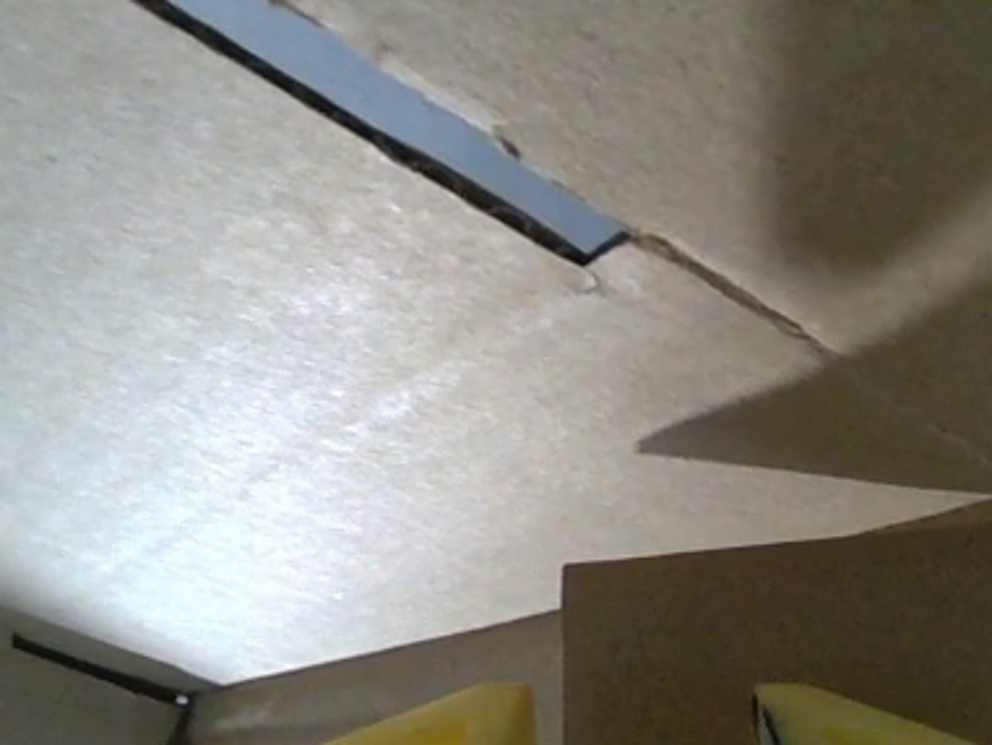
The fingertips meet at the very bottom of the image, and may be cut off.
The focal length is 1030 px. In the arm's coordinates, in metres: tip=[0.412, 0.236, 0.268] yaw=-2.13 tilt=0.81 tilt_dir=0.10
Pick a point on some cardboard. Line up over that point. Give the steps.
Cardboard: at (917, 621)
Where the gripper would land: (690, 721)
Error right in the image ≈ 0.019 m
Error up in the image ≈ 0.009 m
Image right, in the arm's axes = (cos(yaw), sin(yaw)) = (cos(-2.13), sin(-2.13)) = (-0.531, -0.848)
Image up, in the arm's axes = (-sin(yaw), cos(yaw)) = (0.848, -0.531)
Move = error right * image right + error up * image up = 0.019 * (-0.531, -0.848) + 0.009 * (0.848, -0.531) = (-0.002, -0.021) m
Goal = tip + move = (0.412, 0.236) + (-0.002, -0.021) = (0.410, 0.215) m
Distance to move = sqrt((-0.002)^2 + (-0.021)^2) = 0.021 m
Lined up to begin with (within 0.02 m)? 0.021 >= 0.02, so no
